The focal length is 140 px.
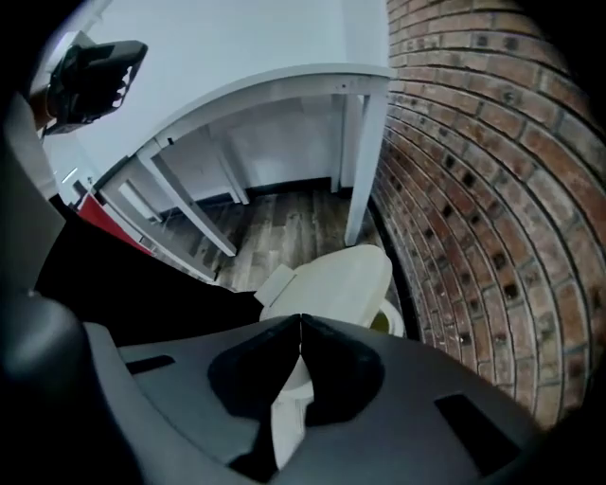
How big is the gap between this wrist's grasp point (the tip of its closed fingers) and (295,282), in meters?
0.192

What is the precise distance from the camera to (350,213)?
2.042 feet

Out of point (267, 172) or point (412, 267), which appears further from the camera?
point (267, 172)

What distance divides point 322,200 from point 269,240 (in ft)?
1.626

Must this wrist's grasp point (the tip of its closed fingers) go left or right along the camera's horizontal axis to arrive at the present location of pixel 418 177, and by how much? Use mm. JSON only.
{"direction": "right", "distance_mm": 445}

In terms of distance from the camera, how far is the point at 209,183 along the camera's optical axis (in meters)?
1.024

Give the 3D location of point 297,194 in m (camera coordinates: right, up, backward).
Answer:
(-0.031, 0.410, -1.121)

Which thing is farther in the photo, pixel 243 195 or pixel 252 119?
pixel 243 195

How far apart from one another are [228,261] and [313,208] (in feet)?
2.251

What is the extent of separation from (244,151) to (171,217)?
1.271 m

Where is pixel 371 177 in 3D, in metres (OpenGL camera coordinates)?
(0.240, 0.232, -0.436)

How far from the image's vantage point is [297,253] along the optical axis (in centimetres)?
82.5

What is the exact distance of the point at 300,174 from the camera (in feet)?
3.350

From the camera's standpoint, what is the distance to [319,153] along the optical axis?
34.53 inches

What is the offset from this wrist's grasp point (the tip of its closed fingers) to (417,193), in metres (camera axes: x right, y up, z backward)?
(0.452, 0.252, -0.339)

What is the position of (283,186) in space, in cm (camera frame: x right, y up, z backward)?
(-14.7, 48.4, -111.6)

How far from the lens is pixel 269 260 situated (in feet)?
2.709

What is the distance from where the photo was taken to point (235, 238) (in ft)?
3.185

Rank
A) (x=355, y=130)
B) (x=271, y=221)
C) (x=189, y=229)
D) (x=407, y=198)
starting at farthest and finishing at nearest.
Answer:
(x=189, y=229)
(x=271, y=221)
(x=355, y=130)
(x=407, y=198)

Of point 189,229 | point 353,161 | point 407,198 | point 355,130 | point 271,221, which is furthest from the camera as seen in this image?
point 189,229

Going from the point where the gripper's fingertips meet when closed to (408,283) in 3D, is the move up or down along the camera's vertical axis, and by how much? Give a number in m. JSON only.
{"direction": "down", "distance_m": 0.119}

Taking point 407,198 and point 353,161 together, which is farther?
point 353,161

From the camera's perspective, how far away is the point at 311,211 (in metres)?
0.995

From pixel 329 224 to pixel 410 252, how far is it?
0.503 metres

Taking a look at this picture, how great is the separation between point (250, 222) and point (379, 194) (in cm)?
90.4

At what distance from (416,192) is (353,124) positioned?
0.506 metres

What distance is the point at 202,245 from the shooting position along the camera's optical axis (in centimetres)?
98.3
